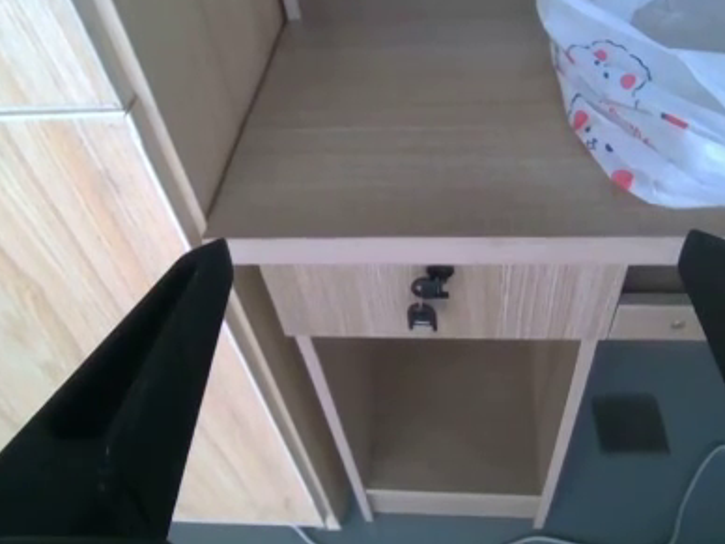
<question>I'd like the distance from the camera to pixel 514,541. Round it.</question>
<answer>roughly 96 centimeters</answer>
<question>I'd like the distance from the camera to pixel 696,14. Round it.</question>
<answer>roughly 54 centimeters</answer>
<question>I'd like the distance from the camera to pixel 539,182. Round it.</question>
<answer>roughly 46 centimeters</answer>
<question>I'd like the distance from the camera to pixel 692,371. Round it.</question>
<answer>roughly 108 centimeters</answer>
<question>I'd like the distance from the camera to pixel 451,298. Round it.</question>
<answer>roughly 50 centimeters</answer>
